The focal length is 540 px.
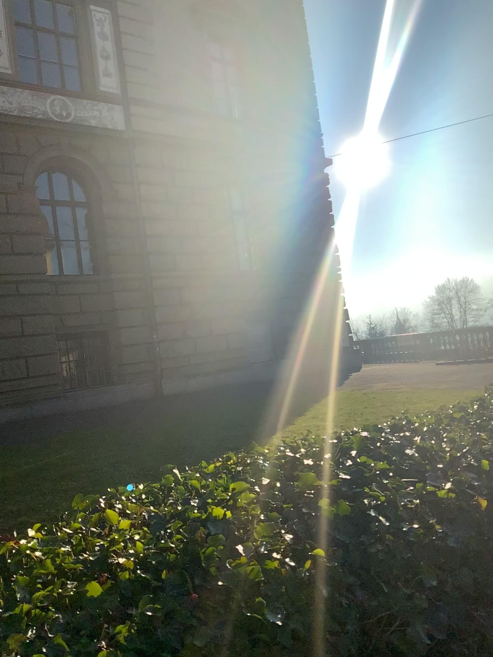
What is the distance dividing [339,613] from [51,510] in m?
3.19

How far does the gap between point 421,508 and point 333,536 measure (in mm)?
285

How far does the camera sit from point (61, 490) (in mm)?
4328

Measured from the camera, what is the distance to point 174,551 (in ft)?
3.97

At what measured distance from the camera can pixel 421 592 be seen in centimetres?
122

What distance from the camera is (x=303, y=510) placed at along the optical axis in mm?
1468

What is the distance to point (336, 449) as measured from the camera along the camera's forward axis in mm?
1938

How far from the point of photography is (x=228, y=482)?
5.50ft

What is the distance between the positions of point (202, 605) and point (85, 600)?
0.74 feet

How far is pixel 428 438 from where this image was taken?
1997 mm

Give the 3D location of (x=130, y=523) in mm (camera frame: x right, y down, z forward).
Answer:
(-292, 517, 1391)

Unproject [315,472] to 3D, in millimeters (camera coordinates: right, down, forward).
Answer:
(221, 473, 1703)

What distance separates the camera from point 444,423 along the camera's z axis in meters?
2.14

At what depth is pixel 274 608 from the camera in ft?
3.60

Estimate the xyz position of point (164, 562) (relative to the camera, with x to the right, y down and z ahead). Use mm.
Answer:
(-174, 518, 1169)
